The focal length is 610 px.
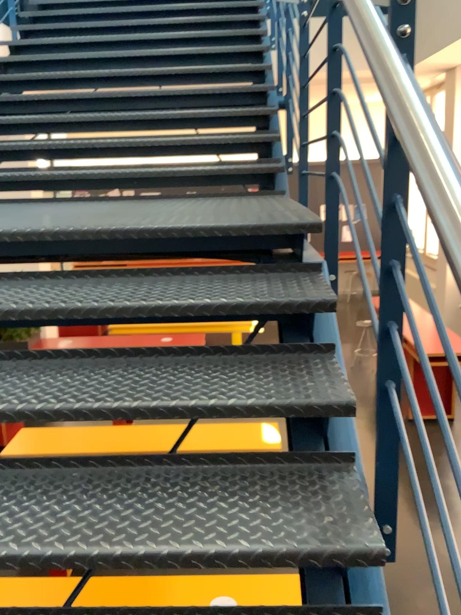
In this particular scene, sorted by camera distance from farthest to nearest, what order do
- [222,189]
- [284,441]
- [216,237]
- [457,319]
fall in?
[222,189] → [216,237] → [284,441] → [457,319]

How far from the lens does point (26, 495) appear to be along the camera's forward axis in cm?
132

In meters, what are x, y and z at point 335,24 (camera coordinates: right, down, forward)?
(0.34, -0.92, 1.98)

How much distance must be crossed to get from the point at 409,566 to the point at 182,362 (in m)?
3.03

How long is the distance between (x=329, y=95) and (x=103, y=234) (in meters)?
0.92

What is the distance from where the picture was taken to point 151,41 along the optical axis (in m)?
4.98

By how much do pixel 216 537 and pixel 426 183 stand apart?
803mm

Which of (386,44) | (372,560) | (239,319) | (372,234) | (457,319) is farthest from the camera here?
(239,319)

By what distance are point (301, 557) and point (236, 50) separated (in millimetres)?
4435

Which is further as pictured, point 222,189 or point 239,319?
point 222,189

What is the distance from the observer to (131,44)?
16.2 feet

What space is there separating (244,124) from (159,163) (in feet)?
2.43

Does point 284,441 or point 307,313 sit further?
point 307,313

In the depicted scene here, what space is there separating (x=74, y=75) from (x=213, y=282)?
11.0 ft

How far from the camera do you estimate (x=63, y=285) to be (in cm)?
171

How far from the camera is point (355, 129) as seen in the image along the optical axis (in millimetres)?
1617

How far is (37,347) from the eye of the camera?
1723 millimetres

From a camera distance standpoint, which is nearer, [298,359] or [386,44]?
[386,44]

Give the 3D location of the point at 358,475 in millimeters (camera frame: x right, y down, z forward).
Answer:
(287, 378, 1375)

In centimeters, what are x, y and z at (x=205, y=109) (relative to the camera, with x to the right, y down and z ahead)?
(-17, -130, 399)

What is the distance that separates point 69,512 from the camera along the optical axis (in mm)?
1249

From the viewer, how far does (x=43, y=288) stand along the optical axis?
1692mm

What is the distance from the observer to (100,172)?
11.2 feet
